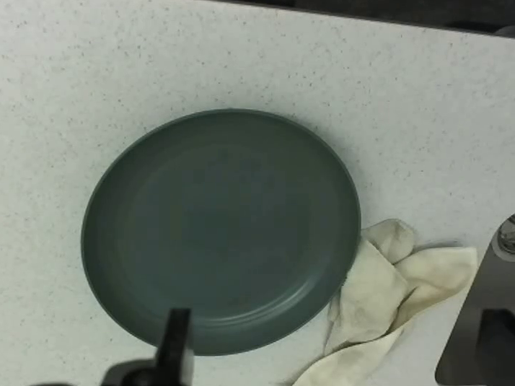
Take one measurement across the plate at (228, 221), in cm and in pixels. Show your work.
Actual span ≈ 24.8 cm
Edges: (89, 200), (352, 262)
Span in the image = √((352 − 89)² + (262 − 200)²) = 270 px
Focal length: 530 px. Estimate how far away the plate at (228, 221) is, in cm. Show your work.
Depth = focal length × actual span / span in the image = 530 × 24.8 / 270 = 48.7 cm
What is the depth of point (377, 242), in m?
0.523
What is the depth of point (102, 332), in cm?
54.4
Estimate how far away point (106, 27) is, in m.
0.396
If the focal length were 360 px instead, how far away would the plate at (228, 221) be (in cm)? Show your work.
Depth = focal length × actual span / span in the image = 360 × 24.8 / 270 = 33.1 cm
